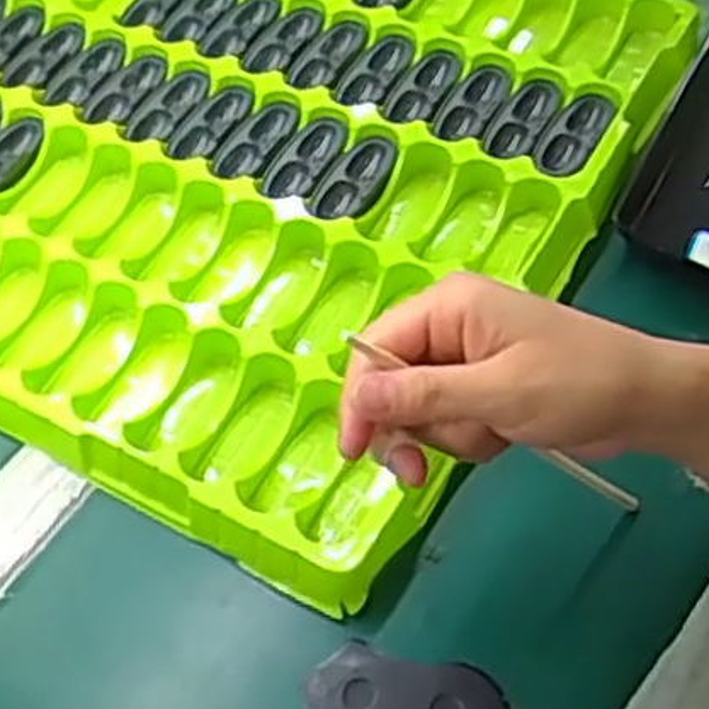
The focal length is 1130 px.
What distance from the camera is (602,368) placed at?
0.393 meters

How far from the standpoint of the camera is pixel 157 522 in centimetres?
51.3

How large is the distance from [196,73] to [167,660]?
0.334 meters

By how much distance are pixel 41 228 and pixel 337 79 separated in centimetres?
18.7

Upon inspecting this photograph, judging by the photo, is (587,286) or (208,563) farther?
(587,286)

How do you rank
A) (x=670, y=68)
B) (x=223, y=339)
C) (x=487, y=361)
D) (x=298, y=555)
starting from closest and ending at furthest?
(x=487, y=361)
(x=298, y=555)
(x=223, y=339)
(x=670, y=68)

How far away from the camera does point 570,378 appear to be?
386 millimetres

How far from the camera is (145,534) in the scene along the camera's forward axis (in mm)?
513

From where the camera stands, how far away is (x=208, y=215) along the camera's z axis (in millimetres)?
599

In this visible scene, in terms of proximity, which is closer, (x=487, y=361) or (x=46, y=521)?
(x=487, y=361)

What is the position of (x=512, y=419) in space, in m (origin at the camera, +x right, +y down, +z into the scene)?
(0.054, 0.022, 0.383)

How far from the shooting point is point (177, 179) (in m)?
0.602

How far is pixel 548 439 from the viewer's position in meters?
0.393

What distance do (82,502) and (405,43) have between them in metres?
0.317

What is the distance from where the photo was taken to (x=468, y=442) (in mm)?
412

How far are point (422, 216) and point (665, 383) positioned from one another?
0.227 m

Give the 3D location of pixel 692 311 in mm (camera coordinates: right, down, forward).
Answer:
(166, -21, 555)

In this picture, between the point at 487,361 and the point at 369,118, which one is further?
the point at 369,118

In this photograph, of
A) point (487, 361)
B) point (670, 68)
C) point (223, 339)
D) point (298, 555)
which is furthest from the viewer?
point (670, 68)

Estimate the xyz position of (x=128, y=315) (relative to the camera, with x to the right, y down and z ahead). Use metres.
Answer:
(-0.114, -0.020, 0.567)

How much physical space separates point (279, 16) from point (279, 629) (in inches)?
14.53

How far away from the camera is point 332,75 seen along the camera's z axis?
2.097ft

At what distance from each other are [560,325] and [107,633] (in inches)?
9.50
